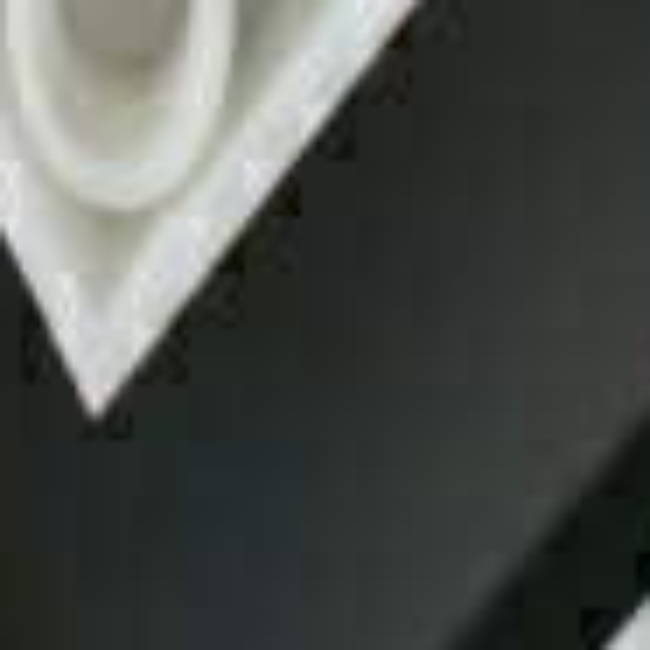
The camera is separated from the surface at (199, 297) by 19.4 cm.
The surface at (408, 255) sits 19.8 cm from the camera.
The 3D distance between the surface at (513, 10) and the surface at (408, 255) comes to 3.0 cm.
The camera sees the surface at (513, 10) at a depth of 19.2 cm.
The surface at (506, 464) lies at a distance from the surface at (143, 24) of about 8.1 cm.
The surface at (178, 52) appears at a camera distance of 17.4 cm.
